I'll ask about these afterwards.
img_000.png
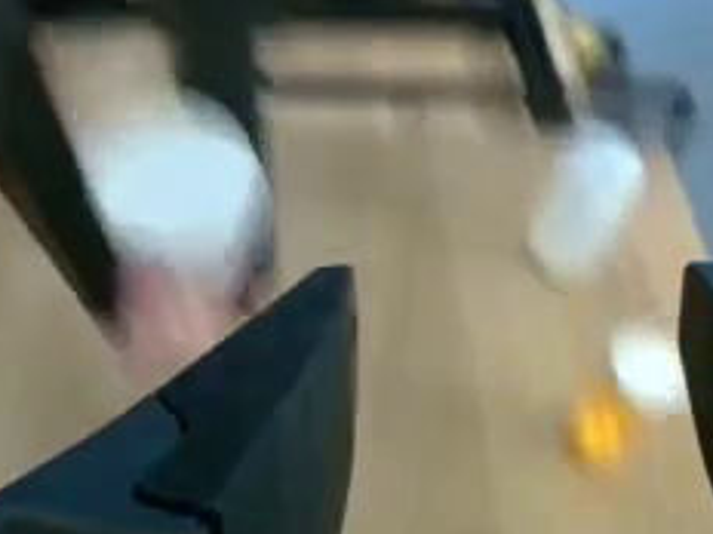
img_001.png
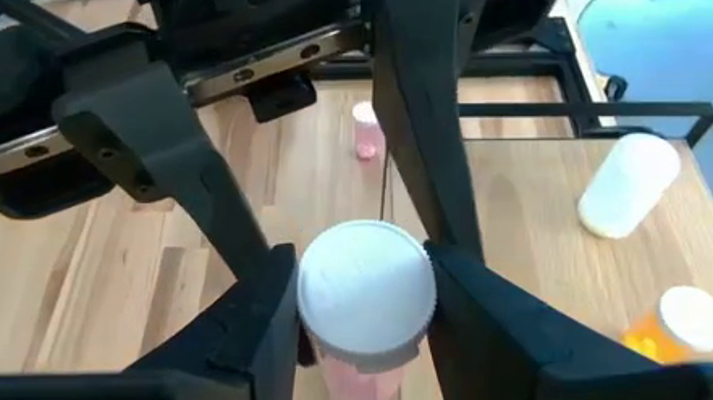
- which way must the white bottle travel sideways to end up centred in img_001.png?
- Left
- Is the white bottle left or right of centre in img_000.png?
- Right
